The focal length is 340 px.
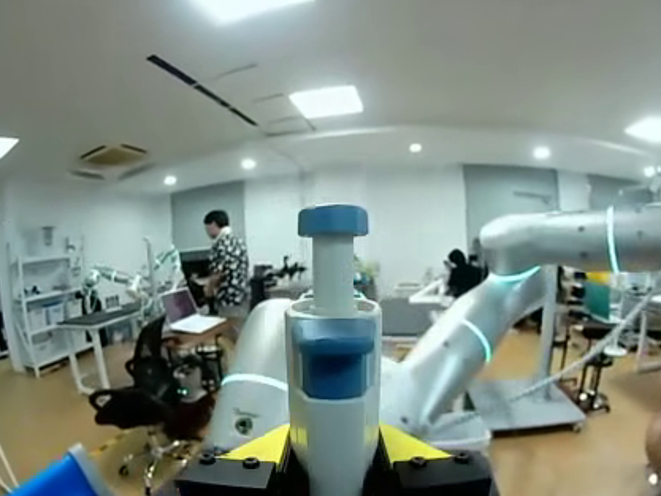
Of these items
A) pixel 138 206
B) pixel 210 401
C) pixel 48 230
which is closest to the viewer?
pixel 210 401

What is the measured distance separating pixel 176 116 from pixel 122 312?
198.3cm

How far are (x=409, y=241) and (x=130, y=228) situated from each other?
4736 mm

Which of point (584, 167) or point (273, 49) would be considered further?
point (584, 167)

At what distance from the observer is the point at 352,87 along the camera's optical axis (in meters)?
2.723

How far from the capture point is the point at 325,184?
5.511 metres

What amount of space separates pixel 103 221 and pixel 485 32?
5.501 m

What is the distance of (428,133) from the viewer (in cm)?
374.3

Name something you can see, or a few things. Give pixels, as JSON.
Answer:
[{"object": "pipette", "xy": [332, 382]}]

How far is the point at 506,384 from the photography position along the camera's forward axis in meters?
2.316

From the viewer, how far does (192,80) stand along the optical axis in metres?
2.263

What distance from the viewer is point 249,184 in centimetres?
580.8

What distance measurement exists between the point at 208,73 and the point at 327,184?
11.166 feet

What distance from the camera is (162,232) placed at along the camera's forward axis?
604.3cm

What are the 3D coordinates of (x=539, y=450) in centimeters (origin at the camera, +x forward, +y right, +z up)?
(149.2, 130.7, -118.7)

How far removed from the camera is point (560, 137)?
3.307 metres

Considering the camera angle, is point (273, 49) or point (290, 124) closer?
point (273, 49)

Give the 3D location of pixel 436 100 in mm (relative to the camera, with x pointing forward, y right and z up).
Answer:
(3018, 1032, 1501)
